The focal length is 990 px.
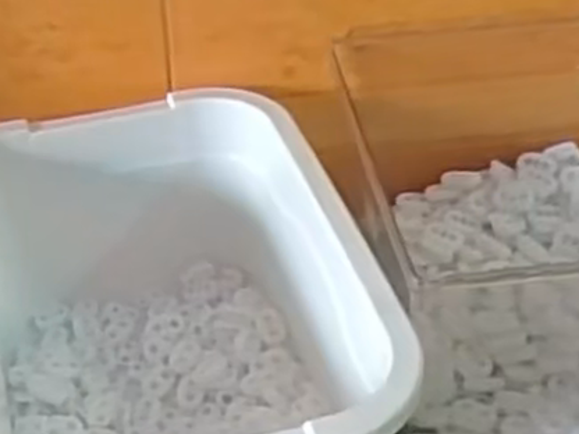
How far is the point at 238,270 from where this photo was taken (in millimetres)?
596

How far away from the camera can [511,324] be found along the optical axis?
1.756 ft

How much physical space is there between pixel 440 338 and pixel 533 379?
0.05 meters

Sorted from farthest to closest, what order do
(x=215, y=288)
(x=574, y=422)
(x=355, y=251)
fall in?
1. (x=215, y=288)
2. (x=574, y=422)
3. (x=355, y=251)

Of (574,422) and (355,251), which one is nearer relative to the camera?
(355,251)

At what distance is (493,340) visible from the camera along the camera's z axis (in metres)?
0.53

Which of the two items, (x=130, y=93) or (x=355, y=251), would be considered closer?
(x=355, y=251)

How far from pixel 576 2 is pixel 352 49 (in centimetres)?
12.3

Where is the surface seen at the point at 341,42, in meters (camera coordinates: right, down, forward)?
(0.027, -0.095, 0.556)

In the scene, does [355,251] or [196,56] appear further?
[196,56]

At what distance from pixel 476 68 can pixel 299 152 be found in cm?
13.4

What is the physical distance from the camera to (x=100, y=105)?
555mm

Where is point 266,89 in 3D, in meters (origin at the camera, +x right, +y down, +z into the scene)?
(-0.014, -0.071, 0.562)

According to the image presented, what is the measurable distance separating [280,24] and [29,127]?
0.14 metres

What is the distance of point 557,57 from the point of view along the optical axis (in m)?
0.58

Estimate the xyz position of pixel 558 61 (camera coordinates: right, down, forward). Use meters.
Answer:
(0.149, -0.086, 0.582)

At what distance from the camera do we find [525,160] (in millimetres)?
603

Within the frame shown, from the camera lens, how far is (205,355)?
53.9 centimetres

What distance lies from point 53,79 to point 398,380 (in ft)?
0.90

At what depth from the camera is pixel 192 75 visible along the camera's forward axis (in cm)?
55.5

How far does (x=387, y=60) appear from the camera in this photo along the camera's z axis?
568 millimetres

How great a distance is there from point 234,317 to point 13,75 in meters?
0.18

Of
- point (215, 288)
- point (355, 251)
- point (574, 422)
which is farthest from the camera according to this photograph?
point (215, 288)
